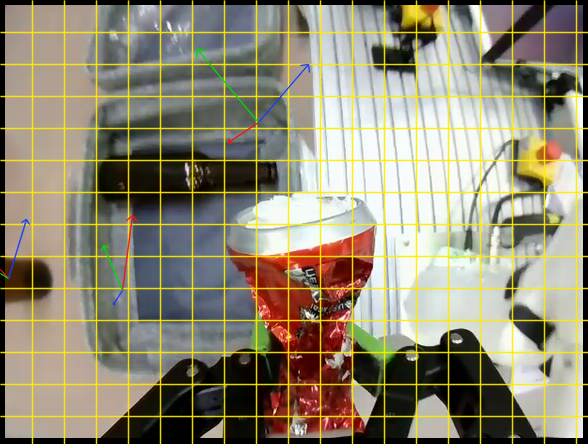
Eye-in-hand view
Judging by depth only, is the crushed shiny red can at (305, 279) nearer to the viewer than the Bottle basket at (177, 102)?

yes

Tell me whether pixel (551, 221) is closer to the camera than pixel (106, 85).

no

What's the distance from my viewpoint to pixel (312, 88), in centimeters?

approximately 41.4 centimetres

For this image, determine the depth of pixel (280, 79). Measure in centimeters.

approximately 40.9 centimetres

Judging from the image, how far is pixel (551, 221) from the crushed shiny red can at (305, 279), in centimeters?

approximately 65.5 centimetres

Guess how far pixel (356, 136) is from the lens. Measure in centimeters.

approximately 54.7 centimetres

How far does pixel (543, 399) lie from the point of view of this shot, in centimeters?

approximately 49.2 centimetres

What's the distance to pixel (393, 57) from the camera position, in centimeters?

approximately 56.7 centimetres

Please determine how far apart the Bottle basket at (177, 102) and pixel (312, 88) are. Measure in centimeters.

approximately 17.3 centimetres

